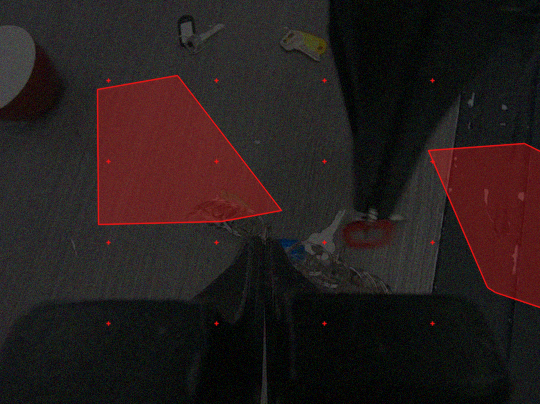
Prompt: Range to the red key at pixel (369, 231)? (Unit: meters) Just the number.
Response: 0.135

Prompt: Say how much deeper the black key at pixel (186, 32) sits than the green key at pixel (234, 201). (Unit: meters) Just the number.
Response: 0.065

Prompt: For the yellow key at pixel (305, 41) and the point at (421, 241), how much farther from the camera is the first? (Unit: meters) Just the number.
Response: 0.069

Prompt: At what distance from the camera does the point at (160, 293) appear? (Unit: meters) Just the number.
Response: 0.335

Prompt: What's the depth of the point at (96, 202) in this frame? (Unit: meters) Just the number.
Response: 0.378

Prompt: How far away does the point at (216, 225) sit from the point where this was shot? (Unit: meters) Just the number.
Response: 0.337

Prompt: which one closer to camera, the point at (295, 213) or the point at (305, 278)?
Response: point at (305, 278)

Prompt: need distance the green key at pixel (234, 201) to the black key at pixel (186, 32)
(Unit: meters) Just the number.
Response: 0.228

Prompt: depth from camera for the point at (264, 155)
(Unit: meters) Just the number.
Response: 0.346

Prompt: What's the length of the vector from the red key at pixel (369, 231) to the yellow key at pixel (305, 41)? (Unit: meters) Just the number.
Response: 0.297

